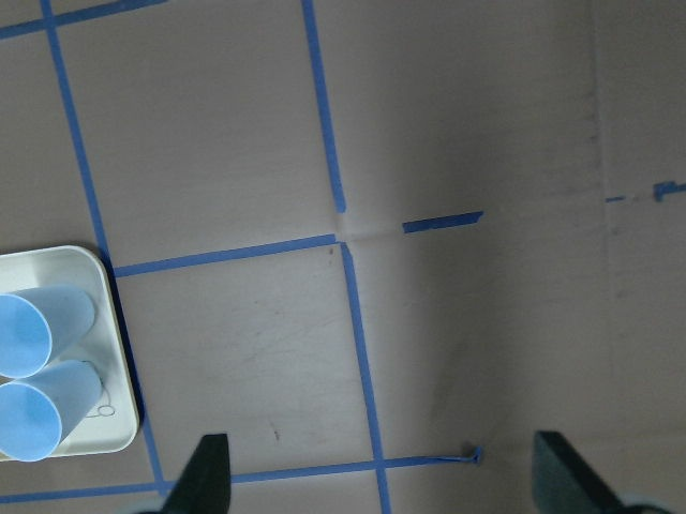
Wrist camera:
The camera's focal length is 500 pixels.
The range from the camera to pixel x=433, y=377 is 48.9 centimetres.
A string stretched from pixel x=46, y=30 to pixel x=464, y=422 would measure 54.8 centimetres.
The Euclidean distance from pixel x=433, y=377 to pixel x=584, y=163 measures 24.4 centimetres.
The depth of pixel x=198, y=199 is 47.5 centimetres.
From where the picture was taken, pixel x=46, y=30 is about 45.7 centimetres away.
